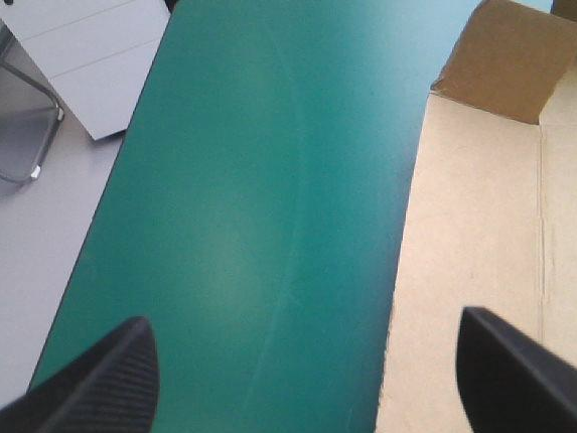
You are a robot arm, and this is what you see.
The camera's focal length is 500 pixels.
Straight-line distance, gripper fingertips to the box near (517, 227)?
A) 29 centimeters
B) 44 centimeters
A) 29 centimeters
